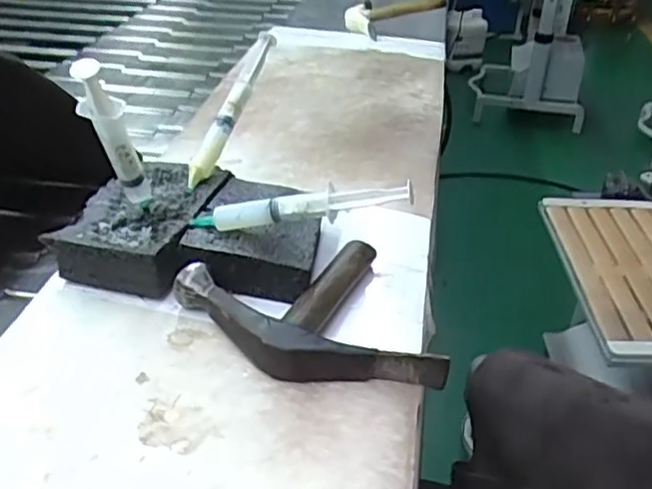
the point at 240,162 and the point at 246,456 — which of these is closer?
the point at 246,456

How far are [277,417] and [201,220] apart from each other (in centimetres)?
15.8

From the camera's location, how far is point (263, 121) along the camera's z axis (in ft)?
2.207

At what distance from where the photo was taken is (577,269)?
955 millimetres

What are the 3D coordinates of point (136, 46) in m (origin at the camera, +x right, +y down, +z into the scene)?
(-0.312, -0.326, 1.104)

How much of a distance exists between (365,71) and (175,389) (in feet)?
1.761

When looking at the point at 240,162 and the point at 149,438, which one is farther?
the point at 240,162

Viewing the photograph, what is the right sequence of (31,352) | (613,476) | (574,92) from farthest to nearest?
(574,92) > (31,352) > (613,476)

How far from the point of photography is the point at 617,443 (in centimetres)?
31.4

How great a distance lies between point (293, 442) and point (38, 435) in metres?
0.130

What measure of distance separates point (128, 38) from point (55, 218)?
0.569 m

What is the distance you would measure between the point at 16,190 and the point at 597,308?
2.422ft

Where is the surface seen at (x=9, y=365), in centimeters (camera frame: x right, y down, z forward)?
(-18.0, 6.9, 38.3)

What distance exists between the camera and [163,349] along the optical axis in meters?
0.400

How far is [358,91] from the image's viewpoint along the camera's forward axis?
748mm

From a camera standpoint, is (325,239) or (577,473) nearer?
(577,473)

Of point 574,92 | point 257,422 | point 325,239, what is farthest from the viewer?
point 574,92

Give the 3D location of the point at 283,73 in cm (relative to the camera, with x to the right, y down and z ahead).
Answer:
(-5.1, -20.5, 80.3)

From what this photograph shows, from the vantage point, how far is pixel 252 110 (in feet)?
2.300

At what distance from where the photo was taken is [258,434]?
0.350 metres

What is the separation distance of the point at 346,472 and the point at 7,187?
47.4 centimetres

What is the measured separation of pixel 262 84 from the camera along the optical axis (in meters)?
0.776

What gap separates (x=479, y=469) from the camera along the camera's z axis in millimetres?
417
